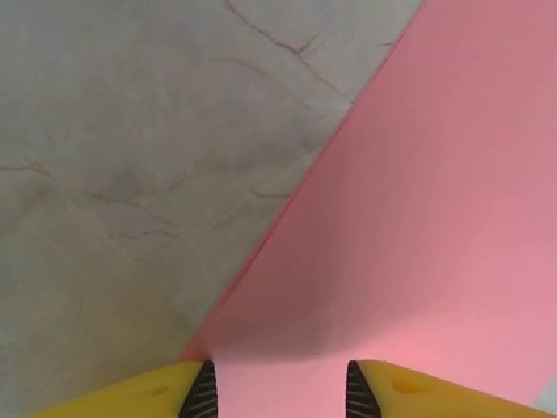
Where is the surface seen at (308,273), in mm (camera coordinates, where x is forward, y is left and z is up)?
(91, -5, -11)

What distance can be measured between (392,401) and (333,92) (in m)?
0.046

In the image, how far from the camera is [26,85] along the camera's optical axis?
0.062 metres

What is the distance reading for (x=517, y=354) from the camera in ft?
0.412

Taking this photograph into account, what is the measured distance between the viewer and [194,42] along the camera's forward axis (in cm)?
6.7

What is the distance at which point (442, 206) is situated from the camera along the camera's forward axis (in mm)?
95

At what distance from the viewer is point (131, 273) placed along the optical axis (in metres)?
0.078

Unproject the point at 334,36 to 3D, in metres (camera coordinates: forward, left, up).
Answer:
(0.073, -0.008, 0.025)

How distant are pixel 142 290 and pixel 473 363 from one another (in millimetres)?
82

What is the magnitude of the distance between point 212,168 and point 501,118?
0.173ft

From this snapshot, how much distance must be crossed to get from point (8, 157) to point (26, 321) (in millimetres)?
26

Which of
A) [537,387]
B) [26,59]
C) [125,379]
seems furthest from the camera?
[537,387]

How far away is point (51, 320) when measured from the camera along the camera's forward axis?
7.7 cm

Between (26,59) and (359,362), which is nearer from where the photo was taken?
(26,59)

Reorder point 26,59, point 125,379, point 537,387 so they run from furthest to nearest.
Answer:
1. point 537,387
2. point 125,379
3. point 26,59

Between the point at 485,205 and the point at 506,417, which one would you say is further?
the point at 485,205

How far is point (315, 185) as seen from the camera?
83 millimetres

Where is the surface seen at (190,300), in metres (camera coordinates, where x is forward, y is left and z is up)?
(0.084, 0.014, -0.015)

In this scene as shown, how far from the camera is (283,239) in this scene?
0.085 m

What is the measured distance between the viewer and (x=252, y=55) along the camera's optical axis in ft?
0.230

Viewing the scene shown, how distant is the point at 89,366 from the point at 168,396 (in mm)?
16

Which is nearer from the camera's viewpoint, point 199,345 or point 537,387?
point 199,345

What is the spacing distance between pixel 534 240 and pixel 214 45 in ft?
0.264
